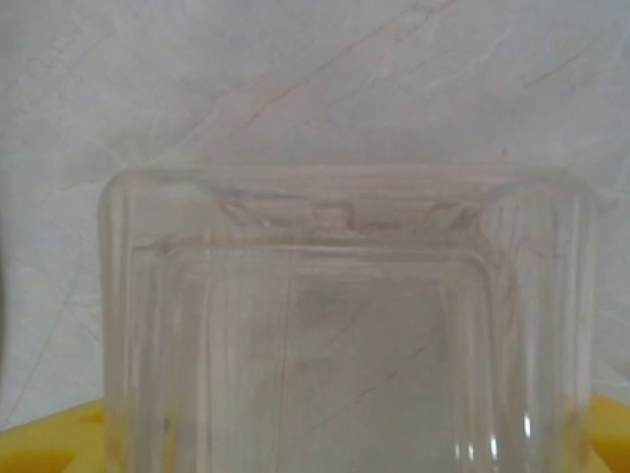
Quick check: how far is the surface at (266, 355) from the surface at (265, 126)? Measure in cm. 5.6 cm.
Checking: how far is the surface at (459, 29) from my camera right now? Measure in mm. 130 mm.
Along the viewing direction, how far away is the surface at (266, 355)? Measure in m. 0.133 m.
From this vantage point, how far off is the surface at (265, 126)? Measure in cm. 14.1 cm.
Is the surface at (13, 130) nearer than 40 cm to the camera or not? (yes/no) Yes.
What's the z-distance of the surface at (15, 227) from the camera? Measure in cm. 15.7 cm.
